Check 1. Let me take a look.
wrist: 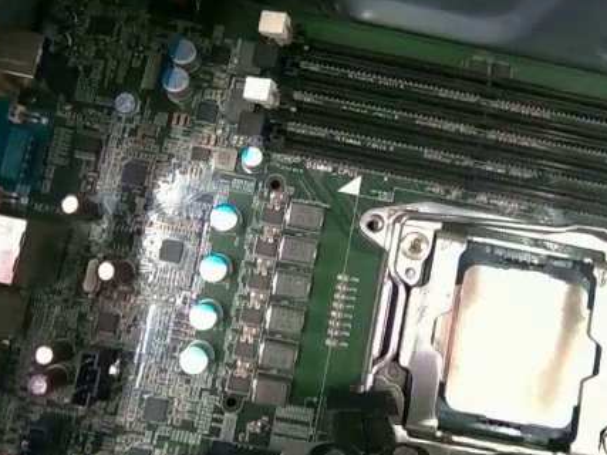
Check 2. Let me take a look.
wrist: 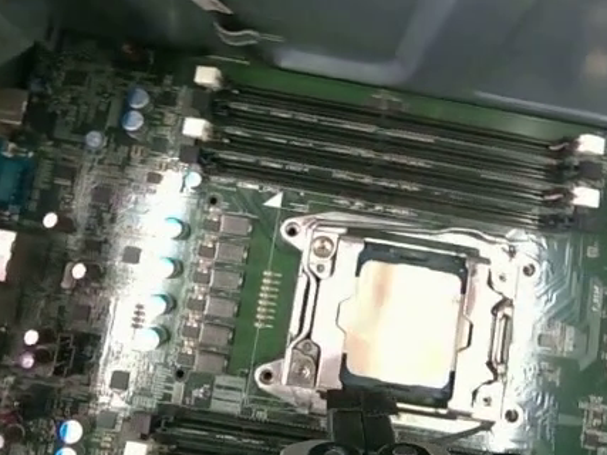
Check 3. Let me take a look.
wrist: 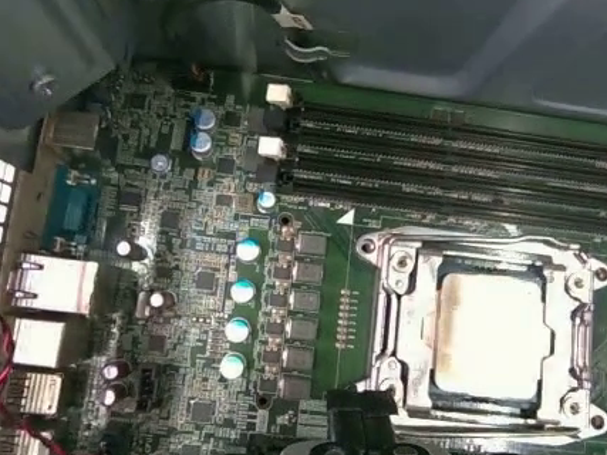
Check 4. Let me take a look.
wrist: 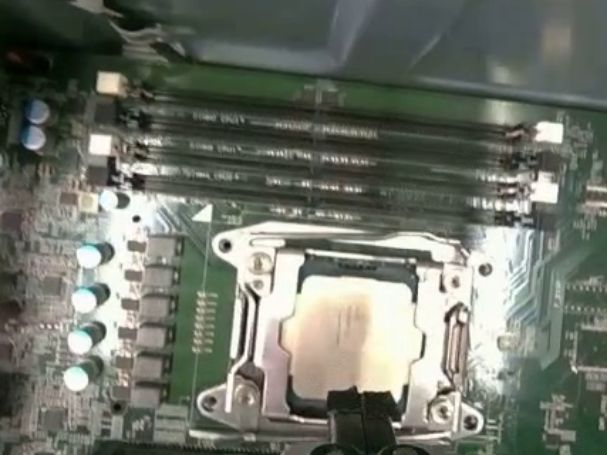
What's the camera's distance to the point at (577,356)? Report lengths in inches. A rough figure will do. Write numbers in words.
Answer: Eight inches.
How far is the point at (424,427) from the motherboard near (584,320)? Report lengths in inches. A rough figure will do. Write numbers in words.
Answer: Three inches.
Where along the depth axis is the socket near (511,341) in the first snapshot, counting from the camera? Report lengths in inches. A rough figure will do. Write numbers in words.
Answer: Seven inches.
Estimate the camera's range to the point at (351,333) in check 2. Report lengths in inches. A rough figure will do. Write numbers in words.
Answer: Eight inches.
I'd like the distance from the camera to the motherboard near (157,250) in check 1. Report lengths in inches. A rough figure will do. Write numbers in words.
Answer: Seven inches.
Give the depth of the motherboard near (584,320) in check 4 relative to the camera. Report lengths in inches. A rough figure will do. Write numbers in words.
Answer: Eight inches.
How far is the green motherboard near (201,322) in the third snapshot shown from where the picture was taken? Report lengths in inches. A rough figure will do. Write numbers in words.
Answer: Eight inches.
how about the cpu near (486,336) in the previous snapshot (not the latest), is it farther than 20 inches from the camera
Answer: Nope.
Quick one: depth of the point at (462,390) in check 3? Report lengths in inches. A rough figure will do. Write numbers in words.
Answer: Eight inches.
